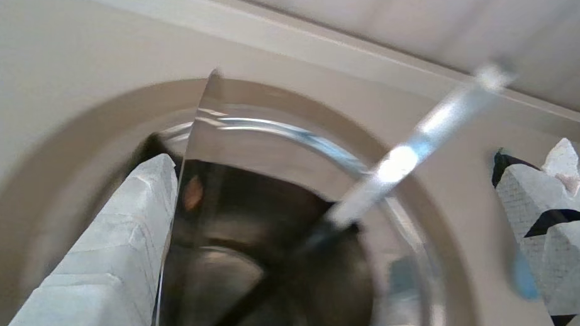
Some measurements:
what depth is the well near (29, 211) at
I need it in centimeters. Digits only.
22.1
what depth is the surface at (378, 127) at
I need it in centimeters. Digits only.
34.1
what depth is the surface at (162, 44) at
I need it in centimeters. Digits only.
30.4
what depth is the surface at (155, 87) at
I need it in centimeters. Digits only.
28.4
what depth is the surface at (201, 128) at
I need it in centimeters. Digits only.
27.7
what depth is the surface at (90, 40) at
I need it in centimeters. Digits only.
28.4
